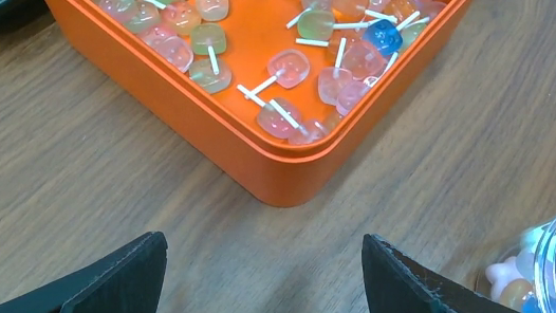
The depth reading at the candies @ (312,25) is 10 inches.
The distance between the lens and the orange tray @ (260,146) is 6 inches.
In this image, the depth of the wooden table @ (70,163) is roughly 8 inches.
